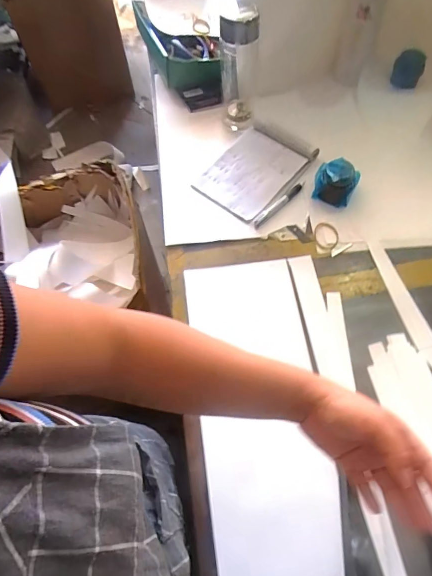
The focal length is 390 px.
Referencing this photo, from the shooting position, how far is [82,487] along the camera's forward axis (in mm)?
205

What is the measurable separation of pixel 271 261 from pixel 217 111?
39.4 centimetres

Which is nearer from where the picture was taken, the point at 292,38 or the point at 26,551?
the point at 26,551

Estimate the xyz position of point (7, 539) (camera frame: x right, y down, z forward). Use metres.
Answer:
(-0.091, 0.111, 0.168)

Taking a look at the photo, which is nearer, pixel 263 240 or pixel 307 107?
pixel 263 240

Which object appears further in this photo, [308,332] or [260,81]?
[260,81]

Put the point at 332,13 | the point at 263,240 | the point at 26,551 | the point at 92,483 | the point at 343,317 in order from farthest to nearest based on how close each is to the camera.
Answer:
1. the point at 332,13
2. the point at 263,240
3. the point at 343,317
4. the point at 92,483
5. the point at 26,551

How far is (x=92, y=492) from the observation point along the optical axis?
0.208 m

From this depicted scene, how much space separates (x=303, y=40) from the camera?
839 mm

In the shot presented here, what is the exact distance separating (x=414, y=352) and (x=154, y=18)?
3.605 ft

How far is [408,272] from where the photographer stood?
0.611 meters

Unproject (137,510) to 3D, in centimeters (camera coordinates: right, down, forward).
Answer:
(-4.8, 13.8, 23.3)

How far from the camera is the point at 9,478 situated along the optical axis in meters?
0.179

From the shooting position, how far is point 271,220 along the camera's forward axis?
0.681 metres

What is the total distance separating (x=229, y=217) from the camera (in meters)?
0.686

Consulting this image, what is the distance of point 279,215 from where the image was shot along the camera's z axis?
2.256 ft

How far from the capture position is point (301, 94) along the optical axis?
90.5 centimetres

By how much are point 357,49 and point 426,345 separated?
0.635 meters

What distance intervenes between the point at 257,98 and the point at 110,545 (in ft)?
2.971

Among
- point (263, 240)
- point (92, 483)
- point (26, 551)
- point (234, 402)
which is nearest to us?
point (26, 551)

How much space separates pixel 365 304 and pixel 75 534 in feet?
1.669

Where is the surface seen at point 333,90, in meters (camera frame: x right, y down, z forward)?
(0.263, -0.433, 0.887)

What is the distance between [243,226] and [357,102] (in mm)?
448
